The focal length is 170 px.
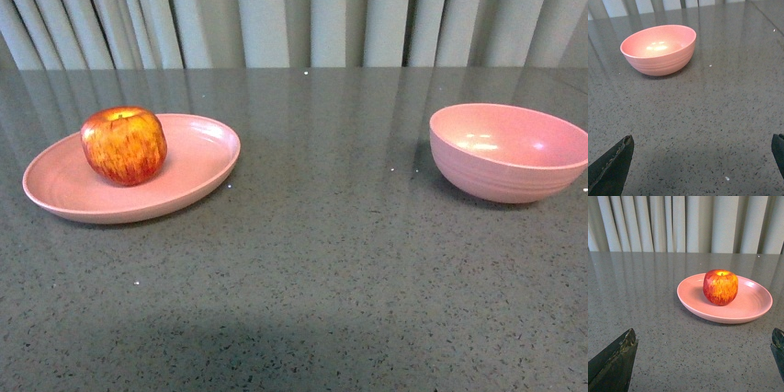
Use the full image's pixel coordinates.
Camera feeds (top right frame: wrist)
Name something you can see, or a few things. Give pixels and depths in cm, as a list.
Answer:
- bowl (658, 49): 36.4 cm

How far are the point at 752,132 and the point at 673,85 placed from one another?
144mm

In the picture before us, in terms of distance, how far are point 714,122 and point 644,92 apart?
12.9 centimetres

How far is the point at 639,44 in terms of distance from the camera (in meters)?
0.342

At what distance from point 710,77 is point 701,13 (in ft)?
1.187

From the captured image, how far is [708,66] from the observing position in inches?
12.44

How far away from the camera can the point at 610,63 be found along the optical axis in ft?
1.229

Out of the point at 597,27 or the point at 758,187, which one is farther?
the point at 597,27

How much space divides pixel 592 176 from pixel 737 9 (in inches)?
24.16

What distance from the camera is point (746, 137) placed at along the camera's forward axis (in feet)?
0.642

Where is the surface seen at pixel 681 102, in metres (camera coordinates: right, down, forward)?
(-0.007, 0.007, 0.252)

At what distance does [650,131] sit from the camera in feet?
0.715

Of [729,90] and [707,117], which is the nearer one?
[707,117]

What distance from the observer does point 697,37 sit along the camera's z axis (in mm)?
422

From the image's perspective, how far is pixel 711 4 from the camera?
2.020 feet

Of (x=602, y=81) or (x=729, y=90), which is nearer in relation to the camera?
(x=729, y=90)

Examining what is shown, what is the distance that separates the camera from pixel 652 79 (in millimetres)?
306

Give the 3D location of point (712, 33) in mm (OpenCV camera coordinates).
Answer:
(66, -159, 426)
